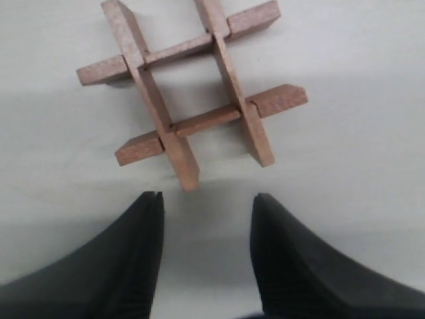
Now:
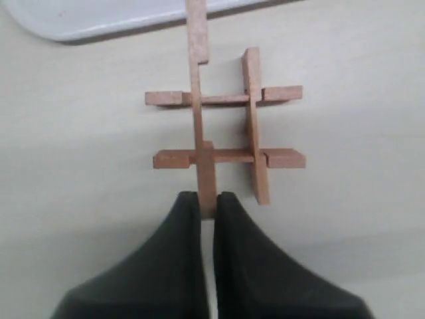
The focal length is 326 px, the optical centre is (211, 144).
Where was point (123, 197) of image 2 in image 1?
[98, 155]
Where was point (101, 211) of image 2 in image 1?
[70, 170]
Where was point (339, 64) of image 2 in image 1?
out of view
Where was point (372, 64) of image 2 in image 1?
out of view
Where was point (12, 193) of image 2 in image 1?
out of view
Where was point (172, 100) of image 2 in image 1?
moved
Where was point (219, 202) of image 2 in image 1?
on the gripper
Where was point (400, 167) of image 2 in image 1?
out of view
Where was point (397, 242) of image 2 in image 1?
out of view
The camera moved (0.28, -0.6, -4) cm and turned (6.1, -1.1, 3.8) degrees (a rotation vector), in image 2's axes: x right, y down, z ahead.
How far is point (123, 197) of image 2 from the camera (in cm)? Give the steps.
In image 1: (98, 155)
Lens distortion: small
Without the rotation = (98, 155) rotated by (-6.1, 1.1, -3.8) degrees = (106, 197)
Parallax in x = 106 - 123 = -17 px
Pixels from centre = 106 - 211 = -105 px
Depth = (focal length * move right - pixels from centre * move ahead) / parallax = (326 * 0.28 - (-105) * (-4)) / (-17) = (91.28 - 420) / (-17) = -328.72 / (-17) = 19.3 cm
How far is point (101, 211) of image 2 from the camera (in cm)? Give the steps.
In image 1: (70, 170)
Lens distortion: small
Without the rotation = (70, 170) rotated by (-6.1, 1.1, -3.8) degrees = (78, 214)
Parallax in x = 78 - 101 = -23 px
Pixels from centre = 78 - 211 = -133 px
Depth = (focal length * move right - pixels from centre * move ahead) / parallax = (326 * 0.28 - (-133) * (-4)) / (-23) = (91.28 - 532) / (-23) = -440.72 / (-23) = 19.2 cm
